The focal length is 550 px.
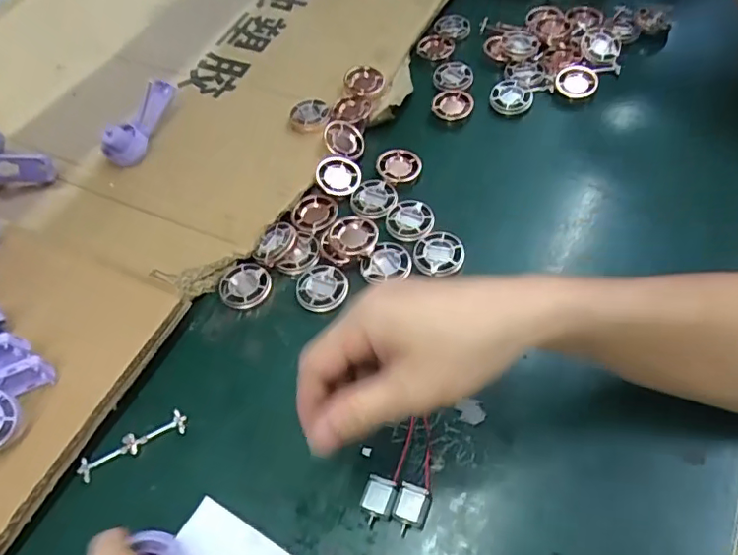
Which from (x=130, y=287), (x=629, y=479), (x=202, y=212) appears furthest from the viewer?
(x=202, y=212)

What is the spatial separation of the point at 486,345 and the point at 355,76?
1.206 feet

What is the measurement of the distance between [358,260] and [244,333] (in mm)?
103

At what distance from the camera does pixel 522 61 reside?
54.1 cm

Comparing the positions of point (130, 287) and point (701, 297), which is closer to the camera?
point (701, 297)

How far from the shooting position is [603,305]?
0.270m

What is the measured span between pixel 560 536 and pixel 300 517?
15.7cm

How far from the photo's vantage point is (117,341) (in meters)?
0.402

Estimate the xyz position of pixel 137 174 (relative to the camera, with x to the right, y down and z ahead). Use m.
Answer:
(-0.211, -0.094, 0.520)

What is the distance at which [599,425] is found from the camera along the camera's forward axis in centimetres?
35.4

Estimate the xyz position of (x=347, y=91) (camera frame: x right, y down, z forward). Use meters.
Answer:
(-0.019, -0.179, 0.533)

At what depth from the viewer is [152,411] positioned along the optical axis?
39.2 cm

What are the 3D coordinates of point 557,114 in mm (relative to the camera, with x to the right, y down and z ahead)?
(180, -154, 511)

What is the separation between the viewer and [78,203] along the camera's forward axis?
50.9 cm

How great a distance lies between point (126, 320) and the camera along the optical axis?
41.1 centimetres

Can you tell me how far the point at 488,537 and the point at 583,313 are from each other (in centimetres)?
15.1

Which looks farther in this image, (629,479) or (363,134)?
(363,134)

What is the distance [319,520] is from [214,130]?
0.378 m

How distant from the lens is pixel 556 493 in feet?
1.072

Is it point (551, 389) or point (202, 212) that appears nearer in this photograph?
point (551, 389)

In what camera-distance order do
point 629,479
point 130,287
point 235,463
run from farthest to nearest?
point 130,287
point 235,463
point 629,479

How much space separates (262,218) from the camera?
472mm
